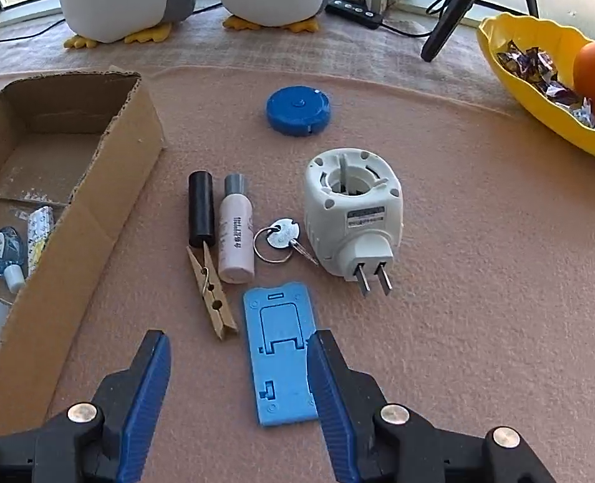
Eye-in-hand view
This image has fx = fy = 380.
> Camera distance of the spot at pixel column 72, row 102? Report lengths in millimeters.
Maybe 258 millimeters.
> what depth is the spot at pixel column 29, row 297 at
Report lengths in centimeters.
It's about 14.8 centimeters away.
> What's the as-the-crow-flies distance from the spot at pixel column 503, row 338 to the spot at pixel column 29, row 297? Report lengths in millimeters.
They're about 257 millimeters apart.
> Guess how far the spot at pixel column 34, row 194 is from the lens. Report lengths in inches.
9.8 inches.
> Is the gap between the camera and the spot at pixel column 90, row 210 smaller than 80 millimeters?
No
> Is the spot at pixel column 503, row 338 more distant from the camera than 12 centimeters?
Yes
